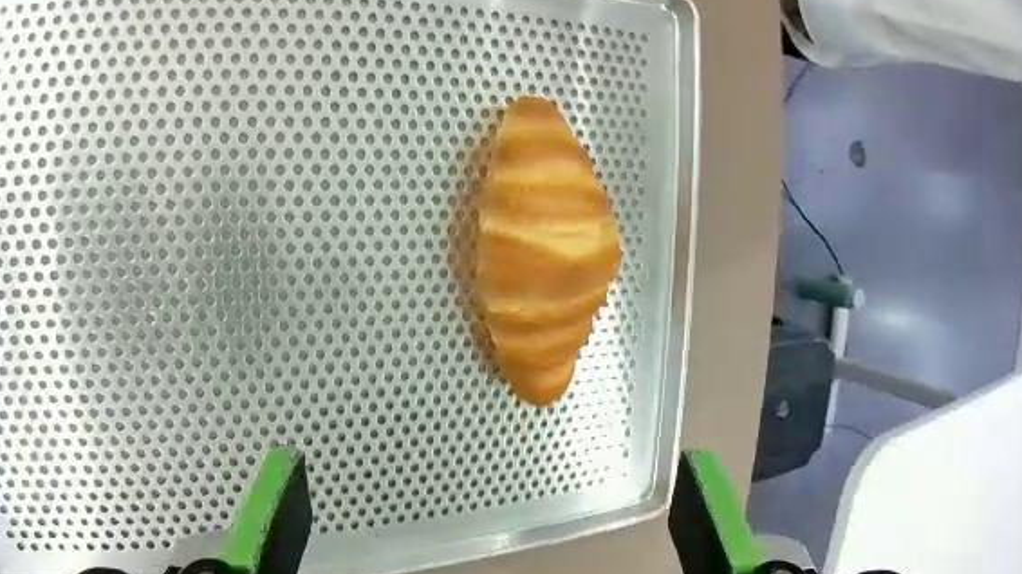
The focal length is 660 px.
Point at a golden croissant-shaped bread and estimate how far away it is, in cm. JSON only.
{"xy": [549, 231], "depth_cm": 27.9}
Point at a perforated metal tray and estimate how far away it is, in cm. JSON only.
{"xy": [195, 145], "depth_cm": 26.0}
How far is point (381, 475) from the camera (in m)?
0.32
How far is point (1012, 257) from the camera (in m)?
2.25
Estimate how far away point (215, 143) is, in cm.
26.3
